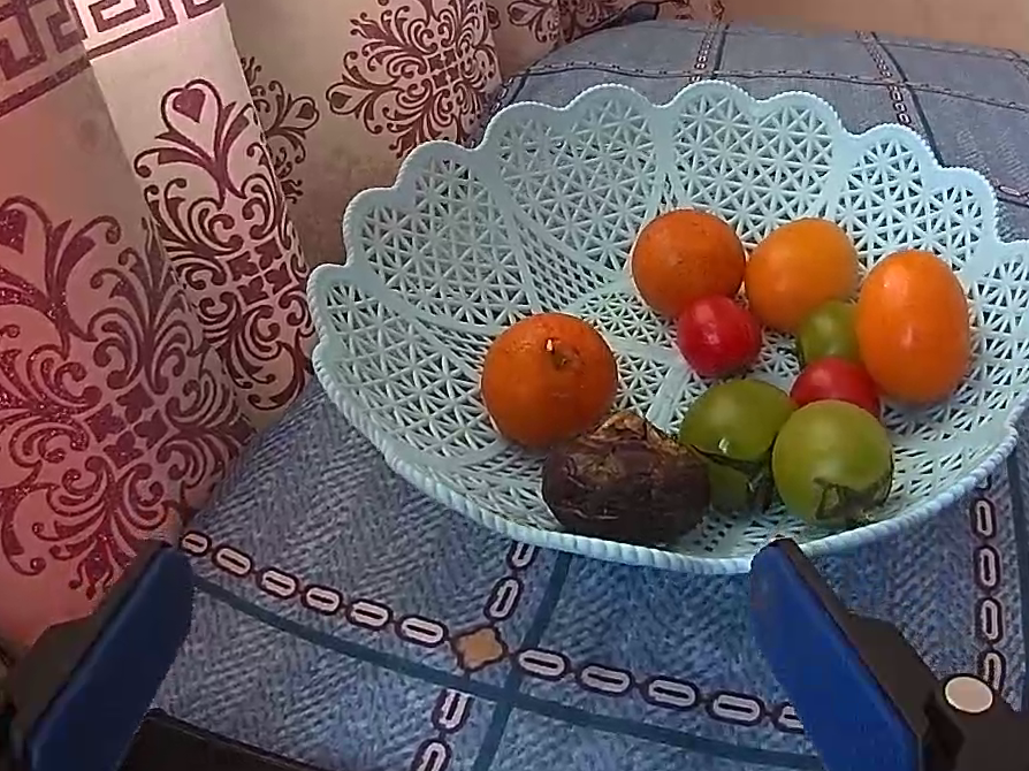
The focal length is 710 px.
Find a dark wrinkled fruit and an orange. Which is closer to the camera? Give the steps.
Dark wrinkled fruit: pixel (629, 483), depth ~ 14.4 cm
Orange: pixel (551, 374), depth ~ 18.8 cm
Comparison: 14.4 < 18.8
Closer: dark wrinkled fruit
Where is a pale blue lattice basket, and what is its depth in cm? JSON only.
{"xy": [507, 229], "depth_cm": 26.3}
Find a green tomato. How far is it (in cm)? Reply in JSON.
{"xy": [832, 463], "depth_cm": 13.1}
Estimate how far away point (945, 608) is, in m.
0.139
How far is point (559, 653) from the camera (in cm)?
15.6
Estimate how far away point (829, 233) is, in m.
0.209
